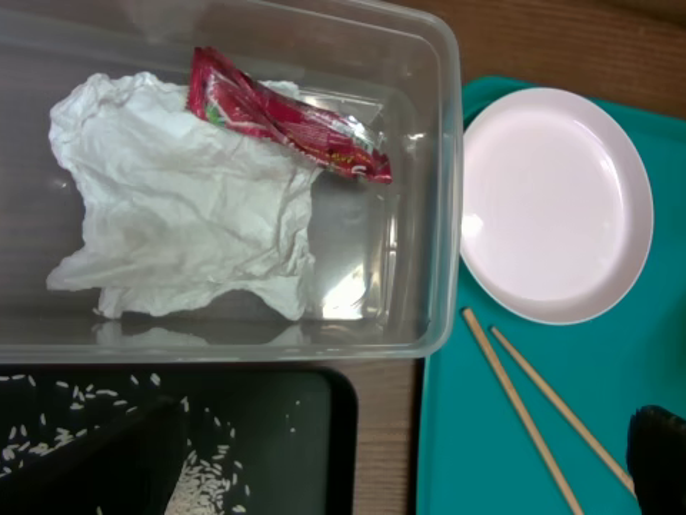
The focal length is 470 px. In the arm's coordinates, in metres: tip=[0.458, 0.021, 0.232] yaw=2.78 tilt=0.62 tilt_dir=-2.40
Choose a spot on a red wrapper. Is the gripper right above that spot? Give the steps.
Red wrapper: pixel (230, 100)
Where the gripper would land: (310, 346)
Offset right in the image ≈ -0.049 m
Offset up in the image ≈ 0.146 m
Image right, in the arm's axes = (cos(yaw), sin(yaw)) = (cos(2.78), sin(2.78)) = (-0.935, 0.354)
Image up, in the arm's axes = (-sin(yaw), cos(yaw)) = (-0.354, -0.935)
Move = offset right × image right + offset up × image up = -0.049 × (-0.935, 0.354) + 0.146 × (-0.354, -0.935) = (-0.006, -0.154) m
New position = tip + move = (0.458, 0.021) + (-0.006, -0.154) = (0.452, -0.133) m
Length of the move = √((-0.006)² + (-0.154)²) = 0.154 m
Lined up (within 0.02 m)? 0.154 ≥ 0.02, so no
